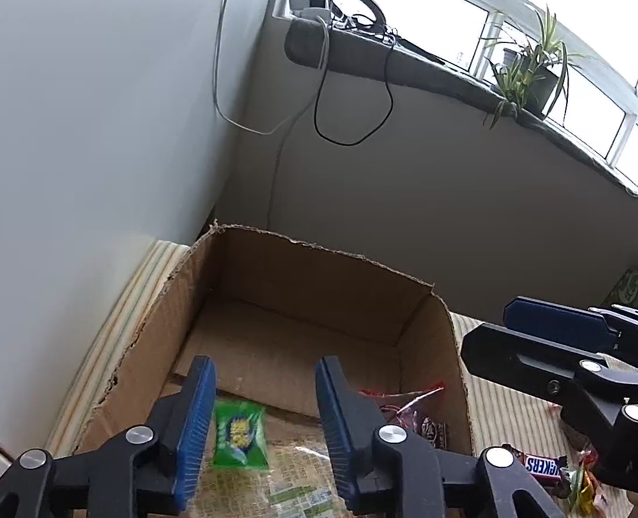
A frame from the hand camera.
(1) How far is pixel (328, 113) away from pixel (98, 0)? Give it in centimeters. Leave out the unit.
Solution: 52.1
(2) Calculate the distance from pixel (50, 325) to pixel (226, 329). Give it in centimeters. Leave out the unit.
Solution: 11.9
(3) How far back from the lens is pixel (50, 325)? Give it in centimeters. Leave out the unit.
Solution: 14.7
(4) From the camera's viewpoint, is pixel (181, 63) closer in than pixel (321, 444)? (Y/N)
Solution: N.
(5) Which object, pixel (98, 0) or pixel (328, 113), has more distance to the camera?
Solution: pixel (328, 113)
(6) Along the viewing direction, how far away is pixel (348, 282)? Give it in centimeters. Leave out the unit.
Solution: 25.3
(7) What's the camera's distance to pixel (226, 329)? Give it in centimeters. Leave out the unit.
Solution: 23.9
